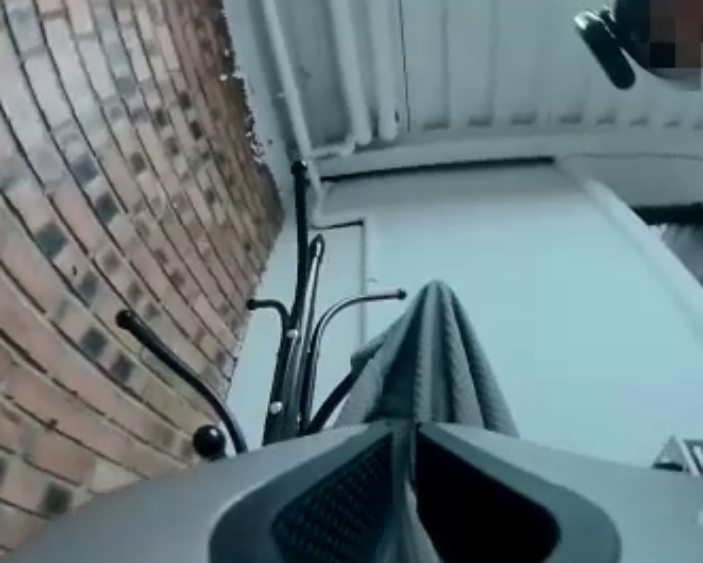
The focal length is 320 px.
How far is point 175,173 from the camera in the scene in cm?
66.9

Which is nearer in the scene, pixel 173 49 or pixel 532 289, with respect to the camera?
pixel 173 49

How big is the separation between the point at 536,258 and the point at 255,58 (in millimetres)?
1246

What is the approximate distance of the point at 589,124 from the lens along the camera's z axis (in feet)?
4.34

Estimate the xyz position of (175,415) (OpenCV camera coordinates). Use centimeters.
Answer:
(-36.0, 27.0, 59.7)

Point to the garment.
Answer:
[436, 368]

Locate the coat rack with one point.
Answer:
[298, 309]

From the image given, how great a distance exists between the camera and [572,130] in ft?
4.22

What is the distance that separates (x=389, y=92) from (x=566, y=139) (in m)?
0.89

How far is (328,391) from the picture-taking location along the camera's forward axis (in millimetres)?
757

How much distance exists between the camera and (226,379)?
802mm

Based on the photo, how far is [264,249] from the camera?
1.12 m

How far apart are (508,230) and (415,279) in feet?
1.36

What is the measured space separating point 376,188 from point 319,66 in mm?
622

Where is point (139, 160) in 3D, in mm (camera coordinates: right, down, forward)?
(-420, -230, 557)

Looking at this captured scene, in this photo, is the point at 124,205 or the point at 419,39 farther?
the point at 419,39

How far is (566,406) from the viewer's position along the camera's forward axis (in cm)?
59.4

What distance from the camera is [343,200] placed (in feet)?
4.54

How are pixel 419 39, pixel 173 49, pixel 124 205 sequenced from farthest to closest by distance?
pixel 419 39 → pixel 173 49 → pixel 124 205
